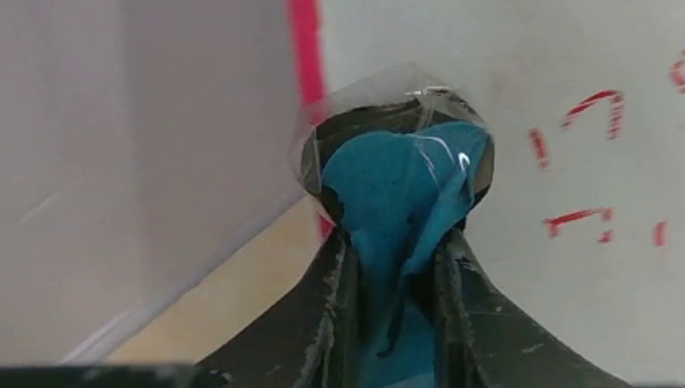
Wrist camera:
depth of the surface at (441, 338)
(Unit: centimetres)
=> 11.3 centimeters
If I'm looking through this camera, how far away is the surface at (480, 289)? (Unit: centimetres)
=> 11.3 centimeters
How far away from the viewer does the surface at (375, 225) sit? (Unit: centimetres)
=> 12.8 centimeters
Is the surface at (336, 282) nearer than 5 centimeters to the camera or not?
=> no
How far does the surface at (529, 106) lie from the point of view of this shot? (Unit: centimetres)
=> 15.7 centimeters
